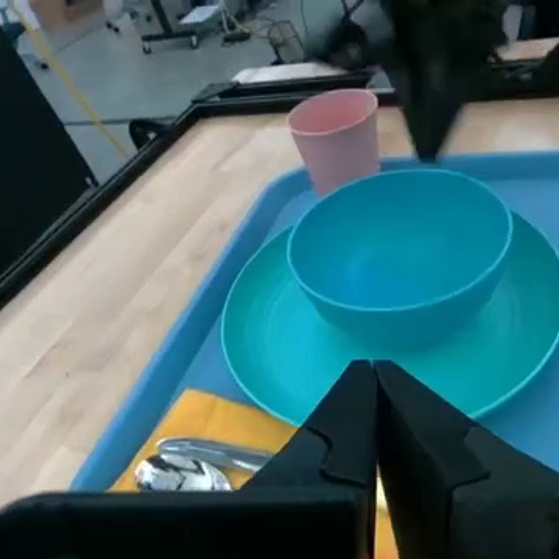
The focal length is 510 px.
(1) In this image, is the blue bowl @ x=401, y=242 less than 23 inches from the tips of the fingers?
(A) No
(B) Yes
Solution: (B) Yes
(2) Left or right: where is the orange napkin @ x=209, y=416 relative to the jaws?
(A) left
(B) right
Solution: (A) left
(3) For a student exercise: find the displacement, in the gripper frame, from the fingertips to the pink cup @ x=324, y=138.
(A) 0.3 inches to the left; 1.1 inches down; 13.7 inches forward
(B) 0.3 inches to the left; 1.1 inches up; 13.7 inches forward
Solution: (B) 0.3 inches to the left; 1.1 inches up; 13.7 inches forward
(4) How big is the sideways gap from the hand to the teal plate @ x=289, y=354, and which way?
(A) 1.4 inches to the right
(B) 1.4 inches to the left
Solution: (B) 1.4 inches to the left
